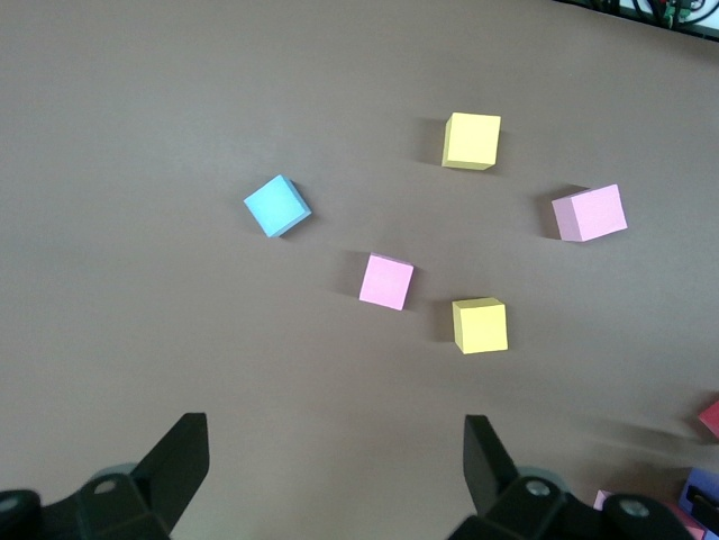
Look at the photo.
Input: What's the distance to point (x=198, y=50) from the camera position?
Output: Approx. 62 cm
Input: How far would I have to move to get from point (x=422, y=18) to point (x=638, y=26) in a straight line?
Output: Approx. 30 cm
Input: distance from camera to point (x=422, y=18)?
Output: Approx. 60 cm
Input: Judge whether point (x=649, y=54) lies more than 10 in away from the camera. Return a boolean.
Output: True
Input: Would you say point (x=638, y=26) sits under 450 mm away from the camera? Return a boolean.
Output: False
